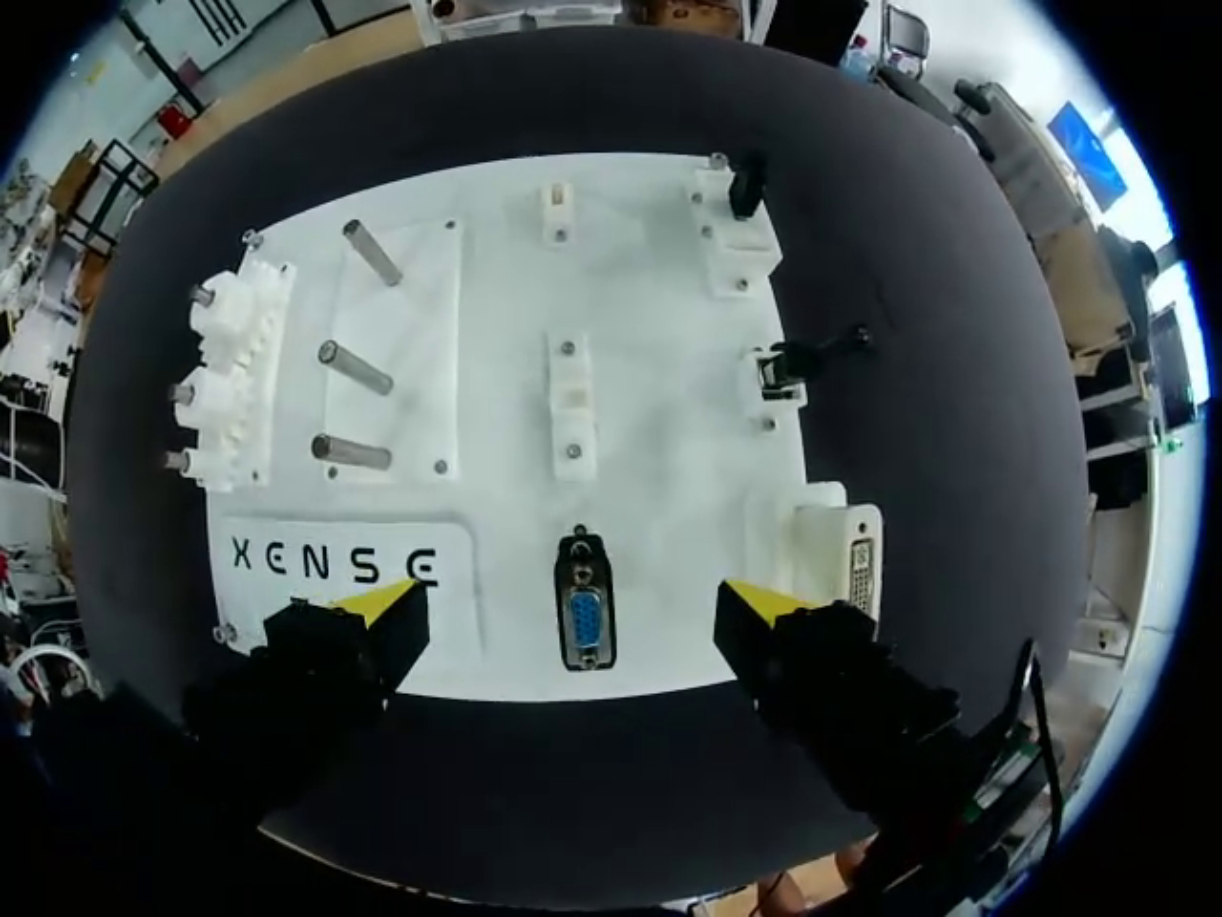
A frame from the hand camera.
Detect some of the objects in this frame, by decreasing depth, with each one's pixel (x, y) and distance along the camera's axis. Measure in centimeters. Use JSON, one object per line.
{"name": "white plastic block", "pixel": [558, 197], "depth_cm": 15.5}
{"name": "white plastic block", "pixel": [569, 365], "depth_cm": 15.4}
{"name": "white assembly board", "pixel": [413, 425], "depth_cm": 14.6}
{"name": "white plastic block", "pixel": [741, 256], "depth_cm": 14.5}
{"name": "white plastic block", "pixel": [757, 407], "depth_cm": 14.3}
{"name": "metal peg", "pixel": [358, 235], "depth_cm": 11.4}
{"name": "metal peg", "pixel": [331, 354], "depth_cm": 10.5}
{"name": "white plastic block", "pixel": [818, 547], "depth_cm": 10.3}
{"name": "metal peg", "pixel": [327, 447], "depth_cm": 10.2}

